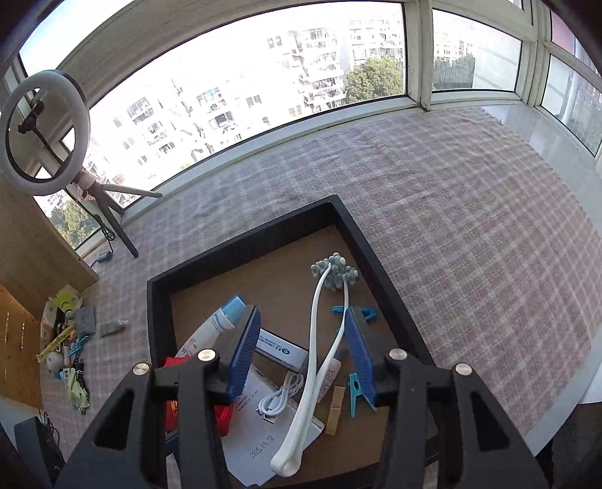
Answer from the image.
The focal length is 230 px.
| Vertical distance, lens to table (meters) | 0.28 |
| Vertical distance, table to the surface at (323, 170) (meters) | 0.00 |
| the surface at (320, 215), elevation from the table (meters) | 0.03 |
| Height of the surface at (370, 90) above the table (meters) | 0.05 |
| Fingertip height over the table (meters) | 0.15 |
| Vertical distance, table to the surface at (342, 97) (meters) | 0.05 |
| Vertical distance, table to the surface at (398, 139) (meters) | 0.00 |
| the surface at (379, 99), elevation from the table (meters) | 0.02 |
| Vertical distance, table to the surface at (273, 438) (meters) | 0.04 |
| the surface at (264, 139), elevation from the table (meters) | 0.02 |
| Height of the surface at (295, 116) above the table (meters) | 0.04 |
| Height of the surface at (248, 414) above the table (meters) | 0.04 |
